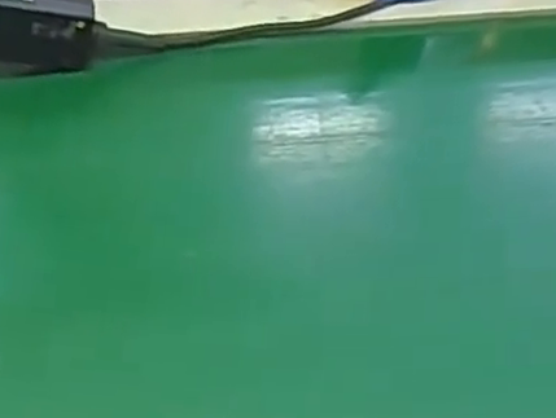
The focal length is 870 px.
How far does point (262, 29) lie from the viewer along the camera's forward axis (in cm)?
68.2

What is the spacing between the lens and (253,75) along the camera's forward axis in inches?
27.64

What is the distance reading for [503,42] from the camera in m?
0.738

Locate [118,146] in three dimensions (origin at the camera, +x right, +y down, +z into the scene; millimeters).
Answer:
(-125, -49, 680)

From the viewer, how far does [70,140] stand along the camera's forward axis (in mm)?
671

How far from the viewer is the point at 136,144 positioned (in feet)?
2.244

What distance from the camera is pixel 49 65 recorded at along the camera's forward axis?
640mm

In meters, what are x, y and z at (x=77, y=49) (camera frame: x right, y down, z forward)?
(-0.146, -0.116, 0.634)

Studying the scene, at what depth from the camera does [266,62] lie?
0.712 metres

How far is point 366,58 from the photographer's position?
71.9 centimetres

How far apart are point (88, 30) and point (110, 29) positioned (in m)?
0.018

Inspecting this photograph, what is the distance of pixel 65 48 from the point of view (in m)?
0.630

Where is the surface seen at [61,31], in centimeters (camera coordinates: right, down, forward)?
(-15.3, -12.6, 61.7)

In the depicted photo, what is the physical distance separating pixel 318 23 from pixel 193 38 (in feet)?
0.329
